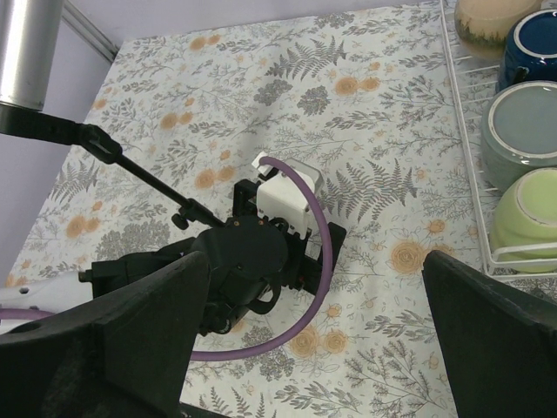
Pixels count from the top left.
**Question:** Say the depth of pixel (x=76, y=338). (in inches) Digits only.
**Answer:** 3

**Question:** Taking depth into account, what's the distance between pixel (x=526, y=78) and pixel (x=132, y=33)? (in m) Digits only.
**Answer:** 0.86

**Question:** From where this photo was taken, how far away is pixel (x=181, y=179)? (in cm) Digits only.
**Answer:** 69

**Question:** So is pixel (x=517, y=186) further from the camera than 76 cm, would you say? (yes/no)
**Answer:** No.

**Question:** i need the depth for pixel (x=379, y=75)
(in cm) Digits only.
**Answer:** 61

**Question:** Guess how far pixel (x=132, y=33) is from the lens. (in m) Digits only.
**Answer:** 0.92

